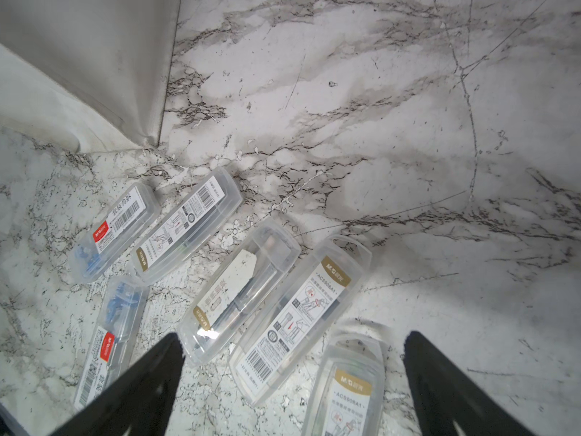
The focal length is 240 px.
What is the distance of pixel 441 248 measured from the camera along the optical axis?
174 mm

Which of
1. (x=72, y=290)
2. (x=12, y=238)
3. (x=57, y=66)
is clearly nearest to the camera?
(x=57, y=66)

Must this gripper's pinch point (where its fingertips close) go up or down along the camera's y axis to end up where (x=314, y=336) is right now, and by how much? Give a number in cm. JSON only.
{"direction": "down", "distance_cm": 3.3}

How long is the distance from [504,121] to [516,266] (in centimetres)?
9.4

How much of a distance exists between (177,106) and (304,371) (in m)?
0.289

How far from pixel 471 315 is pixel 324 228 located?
115mm

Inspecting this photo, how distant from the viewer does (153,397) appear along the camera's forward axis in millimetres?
80

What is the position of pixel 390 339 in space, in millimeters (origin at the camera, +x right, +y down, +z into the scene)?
(73, 82, 178)

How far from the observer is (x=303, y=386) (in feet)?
0.638

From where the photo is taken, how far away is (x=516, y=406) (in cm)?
15.0

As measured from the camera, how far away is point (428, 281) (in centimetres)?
17.4

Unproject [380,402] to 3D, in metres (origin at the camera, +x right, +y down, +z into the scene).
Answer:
(0.060, 0.114, 0.164)

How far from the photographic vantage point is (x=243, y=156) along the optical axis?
24.3cm

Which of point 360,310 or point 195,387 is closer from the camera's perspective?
point 360,310

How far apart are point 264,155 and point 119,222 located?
17.2cm

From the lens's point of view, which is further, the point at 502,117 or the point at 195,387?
the point at 195,387

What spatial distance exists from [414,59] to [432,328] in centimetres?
19.6

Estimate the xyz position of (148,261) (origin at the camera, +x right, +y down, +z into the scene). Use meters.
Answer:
(-0.139, 0.039, 0.241)

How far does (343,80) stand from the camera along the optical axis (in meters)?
0.217

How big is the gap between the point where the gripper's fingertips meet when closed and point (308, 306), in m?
0.089

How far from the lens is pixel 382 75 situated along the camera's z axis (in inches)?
8.09

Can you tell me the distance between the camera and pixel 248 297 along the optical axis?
202mm

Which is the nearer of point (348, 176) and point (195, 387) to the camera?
point (348, 176)

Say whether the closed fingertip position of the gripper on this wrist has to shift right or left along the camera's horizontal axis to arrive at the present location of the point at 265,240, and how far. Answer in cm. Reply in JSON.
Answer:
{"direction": "left", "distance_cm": 2.2}

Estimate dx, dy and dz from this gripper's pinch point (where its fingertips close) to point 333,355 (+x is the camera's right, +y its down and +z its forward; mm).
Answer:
(29, 43, 78)

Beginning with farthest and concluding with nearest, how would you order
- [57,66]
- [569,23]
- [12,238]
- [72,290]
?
[12,238]
[72,290]
[57,66]
[569,23]

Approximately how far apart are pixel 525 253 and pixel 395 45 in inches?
7.01
